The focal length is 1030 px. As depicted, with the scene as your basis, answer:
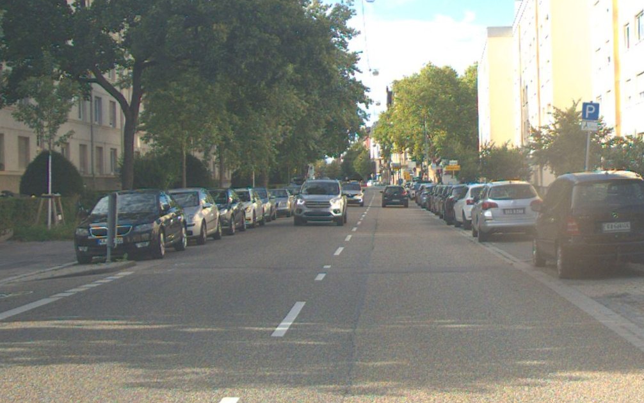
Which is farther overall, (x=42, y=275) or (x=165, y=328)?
(x=42, y=275)

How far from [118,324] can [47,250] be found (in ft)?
55.0

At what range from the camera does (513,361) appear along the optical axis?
29.0ft

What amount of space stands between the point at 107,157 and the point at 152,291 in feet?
181

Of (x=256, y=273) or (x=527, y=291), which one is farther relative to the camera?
(x=256, y=273)

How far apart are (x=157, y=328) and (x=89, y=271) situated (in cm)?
846

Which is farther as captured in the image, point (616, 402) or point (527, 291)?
point (527, 291)

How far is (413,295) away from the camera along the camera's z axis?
563 inches

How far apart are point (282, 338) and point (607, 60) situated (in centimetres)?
5220

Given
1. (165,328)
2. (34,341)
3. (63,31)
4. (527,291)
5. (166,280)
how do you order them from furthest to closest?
(63,31) > (166,280) > (527,291) > (165,328) > (34,341)

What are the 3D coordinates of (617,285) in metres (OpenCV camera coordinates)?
(4.26, 1.17, 14.62)

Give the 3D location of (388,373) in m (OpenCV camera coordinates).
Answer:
(0.54, 1.32, 8.31)

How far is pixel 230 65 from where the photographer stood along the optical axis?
114ft

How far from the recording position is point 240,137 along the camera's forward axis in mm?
64426

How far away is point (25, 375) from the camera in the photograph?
8556 mm

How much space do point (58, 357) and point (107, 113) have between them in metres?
61.4

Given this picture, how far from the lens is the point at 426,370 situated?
28.1ft

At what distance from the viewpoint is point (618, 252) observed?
15.2 metres

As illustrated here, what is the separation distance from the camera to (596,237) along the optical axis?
50.3 ft

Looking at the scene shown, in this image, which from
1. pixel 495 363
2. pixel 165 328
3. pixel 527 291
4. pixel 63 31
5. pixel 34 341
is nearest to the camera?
pixel 495 363

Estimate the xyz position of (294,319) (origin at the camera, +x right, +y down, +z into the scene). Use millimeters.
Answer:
(-307, 1273, 11852)

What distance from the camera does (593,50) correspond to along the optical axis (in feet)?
210

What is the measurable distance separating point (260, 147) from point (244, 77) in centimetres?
2442
